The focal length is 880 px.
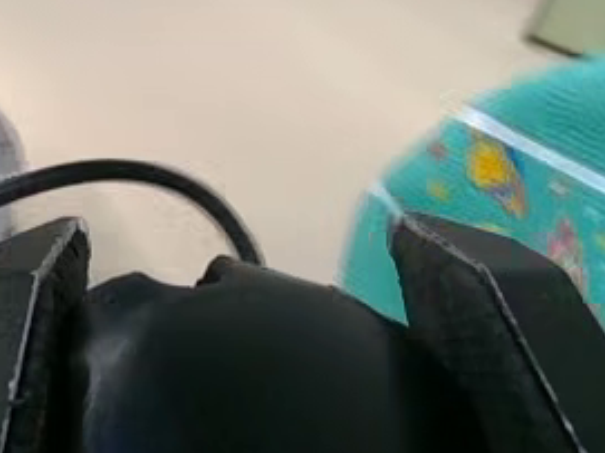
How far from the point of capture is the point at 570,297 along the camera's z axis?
7.7 cm

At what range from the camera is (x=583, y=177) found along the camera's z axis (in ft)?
0.806

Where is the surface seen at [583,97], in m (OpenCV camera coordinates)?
(0.076, -0.036, 0.251)

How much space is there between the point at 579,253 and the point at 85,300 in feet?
0.608

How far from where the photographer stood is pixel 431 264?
91 mm

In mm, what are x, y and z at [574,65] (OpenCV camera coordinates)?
(75, -46, 257)

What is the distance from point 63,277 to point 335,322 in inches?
1.06

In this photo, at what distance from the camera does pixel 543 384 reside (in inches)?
2.71

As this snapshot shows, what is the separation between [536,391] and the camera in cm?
6.9

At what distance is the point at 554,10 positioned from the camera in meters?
0.569

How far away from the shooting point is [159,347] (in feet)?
0.244

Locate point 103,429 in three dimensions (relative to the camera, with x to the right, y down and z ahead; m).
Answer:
(-0.016, 0.016, 0.070)

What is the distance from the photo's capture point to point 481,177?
260 millimetres

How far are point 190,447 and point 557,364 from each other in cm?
2.9

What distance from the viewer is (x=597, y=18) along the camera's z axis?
0.548m
